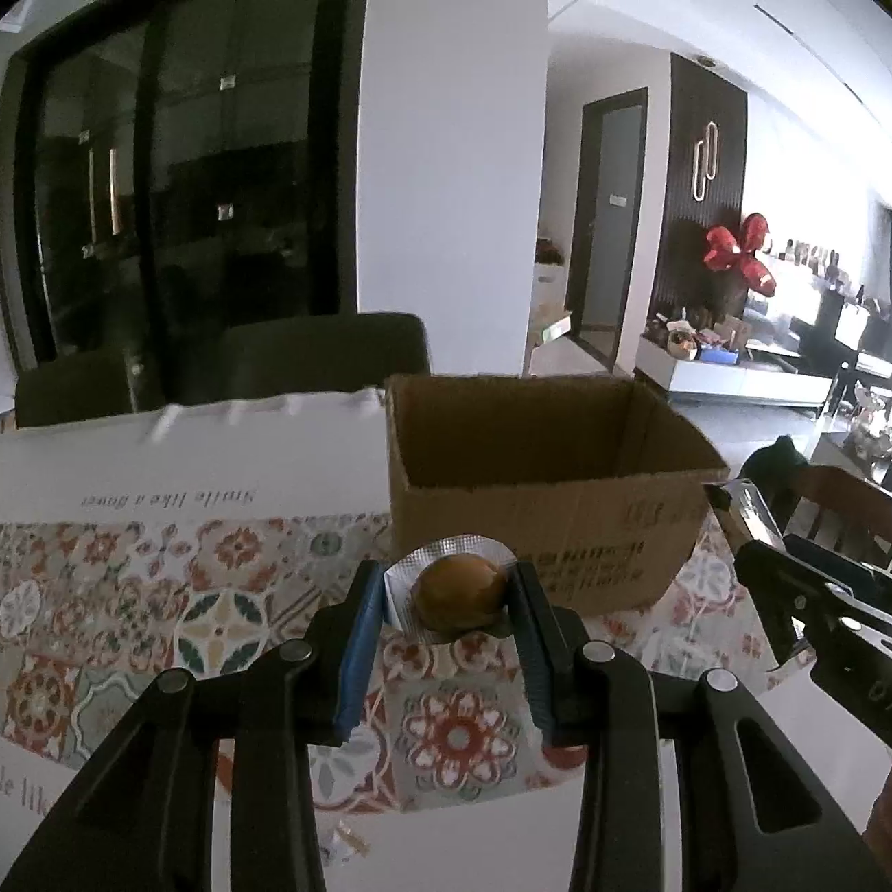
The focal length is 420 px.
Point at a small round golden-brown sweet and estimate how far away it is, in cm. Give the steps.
Location: (460, 589)
Edge pixels: (414, 597), (504, 588)
Apparent size = sqrt((504 - 414)^2 + (597 - 588)^2) = 90 px
Physical size ≈ 2.5 cm
Depth = focal length * physical size / apparent size = 420 * 2.5 / 90 = 11.7 cm
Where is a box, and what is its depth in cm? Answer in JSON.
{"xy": [555, 484], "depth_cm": 22.3}
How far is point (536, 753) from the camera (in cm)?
22.8
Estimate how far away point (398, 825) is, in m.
0.185
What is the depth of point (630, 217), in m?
2.745
